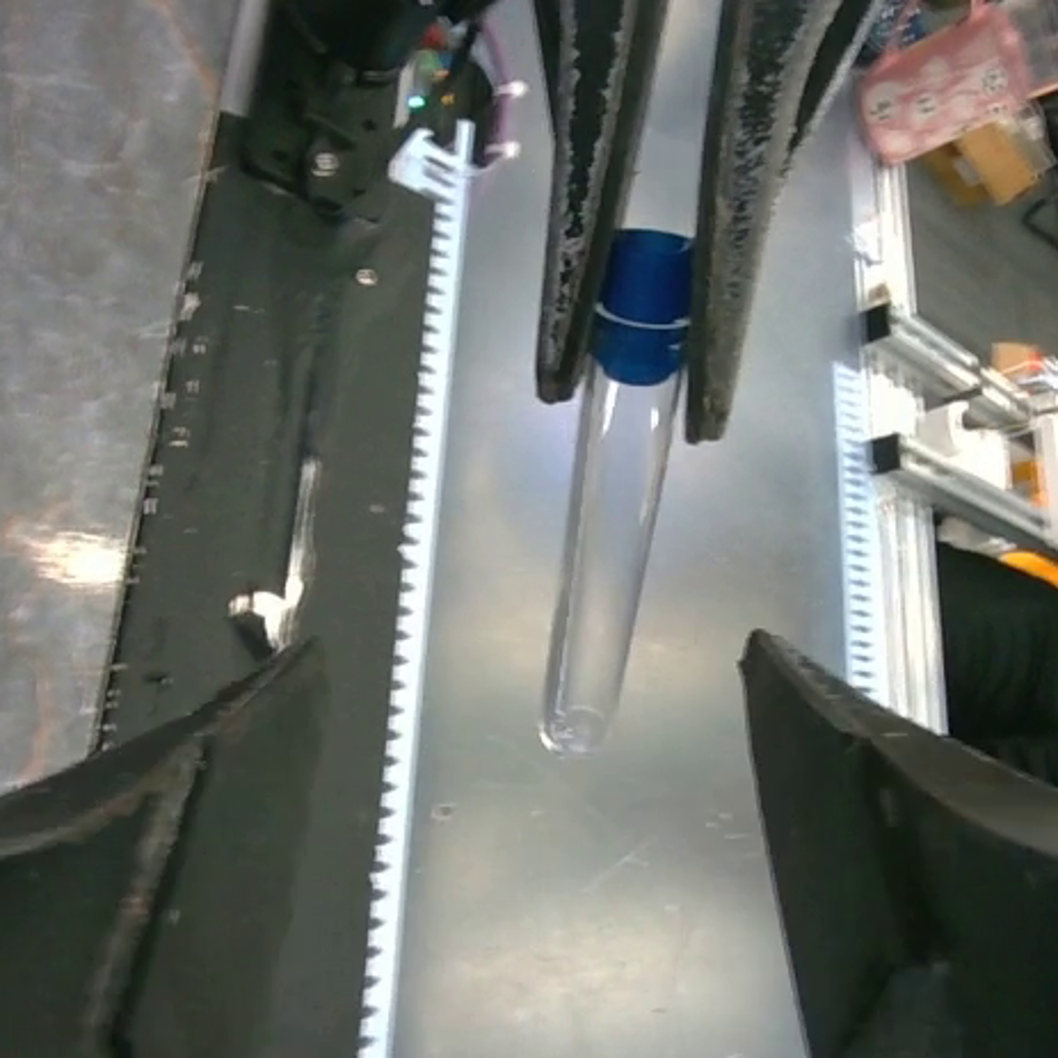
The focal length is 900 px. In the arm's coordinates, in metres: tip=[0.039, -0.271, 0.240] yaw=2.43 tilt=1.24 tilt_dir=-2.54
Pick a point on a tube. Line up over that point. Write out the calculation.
Tube: at (631, 391)
Spot straight below the gripper: (535, 649)
Offset right in the image ~ -0.019 m, after correcting for the viewing angle (in raw pixels, the point is right of the landing spot)
Offset up in the image ~ 0.024 m
Image right, in the arm's axes = (cos(yaw), sin(yaw)) = (cos(2.43), sin(2.43)) = (-0.757, 0.653)
Image up, in the arm's axes = (-sin(yaw), cos(yaw)) = (-0.653, -0.757)
Move = offset right * image right + offset up * image up = -0.019 * (-0.757, 0.653) + 0.024 * (-0.653, -0.757) = (-0.001, -0.031) m
New position = tip + move = (0.039, -0.271) + (-0.001, -0.031) = (0.038, -0.302) m
Distance to move = sqrt((-0.001)**2 + (-0.031)**2) = 0.031 m
Lined up before the move (within 0.02 m)? 0.031 >= 0.02, so no
